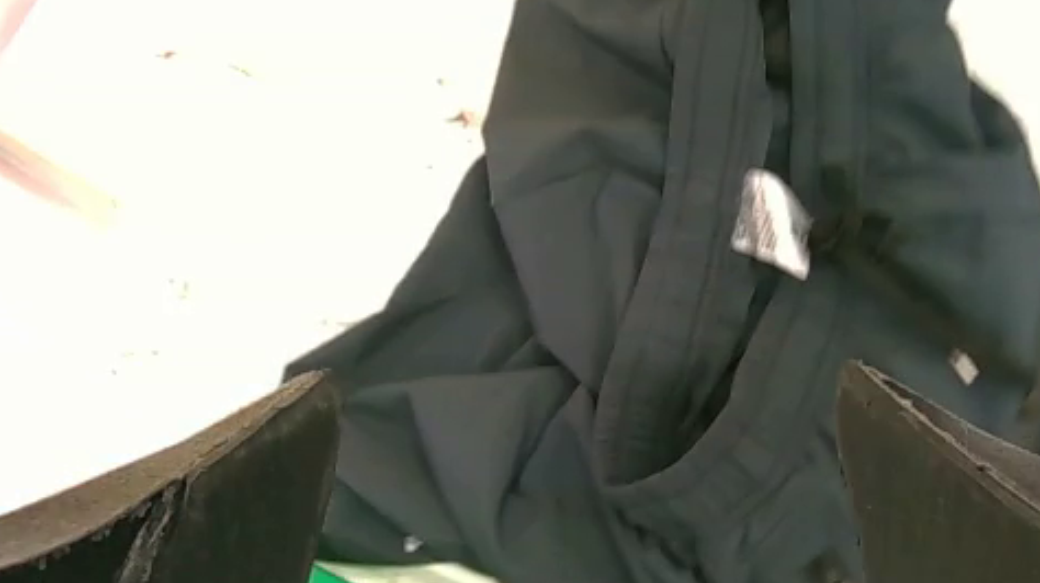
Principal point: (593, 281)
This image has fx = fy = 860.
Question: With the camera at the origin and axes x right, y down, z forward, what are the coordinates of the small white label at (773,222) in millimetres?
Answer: 79, -26, 379

